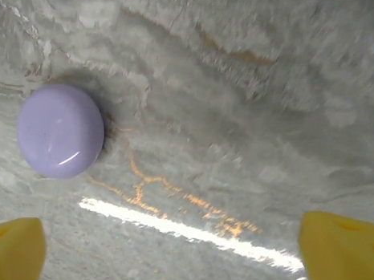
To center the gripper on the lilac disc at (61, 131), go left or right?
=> Left
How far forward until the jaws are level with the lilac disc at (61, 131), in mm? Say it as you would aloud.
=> Sixty-five millimetres
